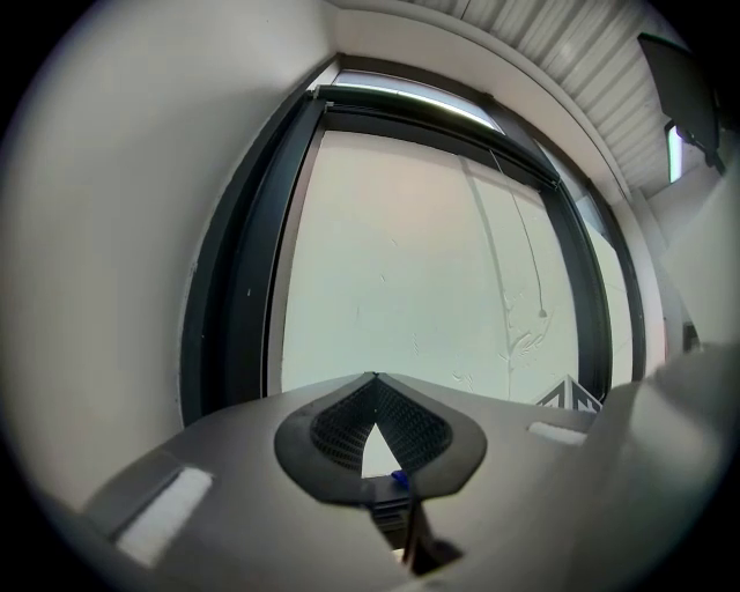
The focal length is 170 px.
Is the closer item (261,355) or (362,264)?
(261,355)

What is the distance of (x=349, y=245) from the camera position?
28.6cm

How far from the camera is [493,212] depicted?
376mm

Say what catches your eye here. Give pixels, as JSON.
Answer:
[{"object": "glass", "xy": [405, 267]}]

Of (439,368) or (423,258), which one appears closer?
(439,368)

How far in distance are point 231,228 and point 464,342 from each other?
0.383m

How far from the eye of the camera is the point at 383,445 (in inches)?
8.37

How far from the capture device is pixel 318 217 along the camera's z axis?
290 millimetres

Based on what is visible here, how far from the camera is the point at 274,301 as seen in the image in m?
0.186

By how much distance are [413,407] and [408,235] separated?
290 mm

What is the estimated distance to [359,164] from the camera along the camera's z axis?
34.0 cm

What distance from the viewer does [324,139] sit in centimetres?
35.0

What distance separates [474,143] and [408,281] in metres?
0.437

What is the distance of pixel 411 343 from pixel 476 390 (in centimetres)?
15.7

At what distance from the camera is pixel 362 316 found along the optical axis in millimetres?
260

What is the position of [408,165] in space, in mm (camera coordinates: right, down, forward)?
(94, -301, 364)

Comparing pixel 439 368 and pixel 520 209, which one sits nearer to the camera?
pixel 439 368

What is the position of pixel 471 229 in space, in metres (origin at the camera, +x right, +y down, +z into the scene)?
(0.224, -0.135, 0.343)
